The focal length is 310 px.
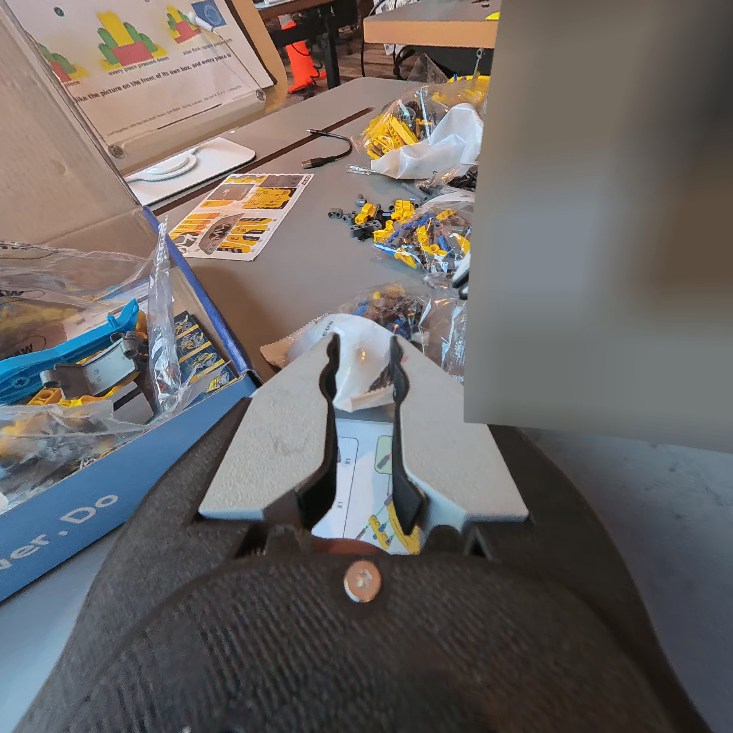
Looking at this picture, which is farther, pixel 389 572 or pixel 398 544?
pixel 398 544

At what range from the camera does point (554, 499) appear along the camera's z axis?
66 mm

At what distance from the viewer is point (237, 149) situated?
0.48 metres

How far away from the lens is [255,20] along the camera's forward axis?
390mm

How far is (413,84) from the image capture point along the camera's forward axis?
0.38 m

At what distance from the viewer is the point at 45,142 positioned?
238 mm

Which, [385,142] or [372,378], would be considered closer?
[372,378]

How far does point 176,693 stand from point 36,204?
354mm

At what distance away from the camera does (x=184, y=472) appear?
0.07 meters

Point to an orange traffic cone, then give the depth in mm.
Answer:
(301, 63), 2670 mm

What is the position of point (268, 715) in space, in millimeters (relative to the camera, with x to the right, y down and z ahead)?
(-12, 43, 38)

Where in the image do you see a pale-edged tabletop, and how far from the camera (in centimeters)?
[428, 36], 55.5 centimeters

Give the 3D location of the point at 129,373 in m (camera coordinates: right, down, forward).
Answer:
(-0.143, 0.004, 0.186)

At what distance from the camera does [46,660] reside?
0.453 ft

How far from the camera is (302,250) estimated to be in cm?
30.9

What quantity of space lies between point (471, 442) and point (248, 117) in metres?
0.49

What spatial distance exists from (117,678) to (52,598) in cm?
18.1

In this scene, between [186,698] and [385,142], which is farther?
[385,142]

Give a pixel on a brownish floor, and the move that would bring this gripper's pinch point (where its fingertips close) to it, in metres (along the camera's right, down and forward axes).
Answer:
[380, 63], offset (0.154, -3.238, 3.150)

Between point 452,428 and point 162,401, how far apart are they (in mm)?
144

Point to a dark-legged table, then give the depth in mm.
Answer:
(329, 47), 1808 mm
